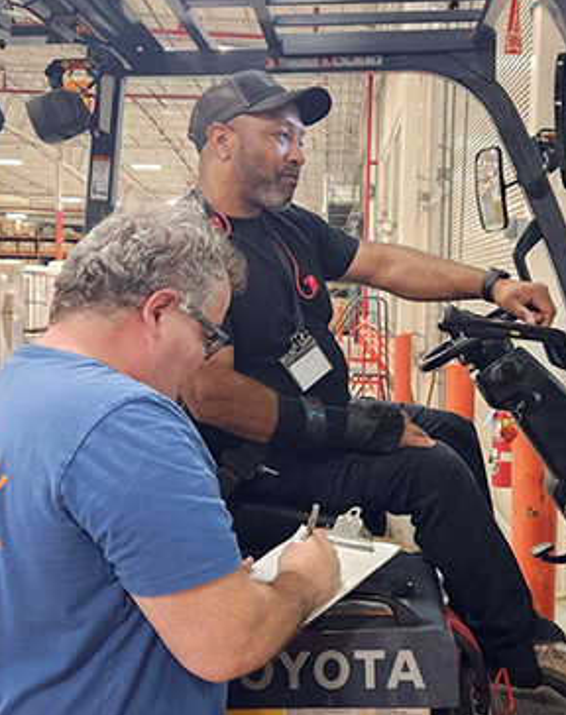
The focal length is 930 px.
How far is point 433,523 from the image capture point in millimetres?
2355

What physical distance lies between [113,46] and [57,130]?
14.9 inches

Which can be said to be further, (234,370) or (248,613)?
(234,370)

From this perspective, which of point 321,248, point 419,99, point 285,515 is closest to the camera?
point 285,515

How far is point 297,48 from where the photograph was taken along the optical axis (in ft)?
9.42

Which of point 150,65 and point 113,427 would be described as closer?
point 113,427

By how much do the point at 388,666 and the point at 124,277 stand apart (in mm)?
909

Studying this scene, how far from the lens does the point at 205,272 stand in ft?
5.50

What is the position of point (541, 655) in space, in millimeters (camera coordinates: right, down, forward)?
(686, 789, 2374)

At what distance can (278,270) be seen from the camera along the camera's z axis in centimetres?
258

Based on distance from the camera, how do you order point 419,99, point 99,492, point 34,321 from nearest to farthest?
point 99,492 → point 419,99 → point 34,321

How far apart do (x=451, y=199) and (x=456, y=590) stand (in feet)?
22.3

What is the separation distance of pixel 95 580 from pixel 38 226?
39.9 m

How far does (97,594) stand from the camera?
1445mm

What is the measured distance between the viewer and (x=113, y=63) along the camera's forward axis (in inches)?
116

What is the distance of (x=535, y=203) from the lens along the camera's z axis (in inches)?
107

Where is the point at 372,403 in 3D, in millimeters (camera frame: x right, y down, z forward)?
(248, 128, 2568)

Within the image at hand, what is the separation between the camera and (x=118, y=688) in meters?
1.45

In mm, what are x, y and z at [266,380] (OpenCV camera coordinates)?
(-44, 63, 2517)

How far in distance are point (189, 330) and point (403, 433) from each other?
0.95 meters

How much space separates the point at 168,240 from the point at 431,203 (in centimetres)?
916

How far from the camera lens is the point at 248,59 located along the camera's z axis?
2.92 m

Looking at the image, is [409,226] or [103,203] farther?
[409,226]
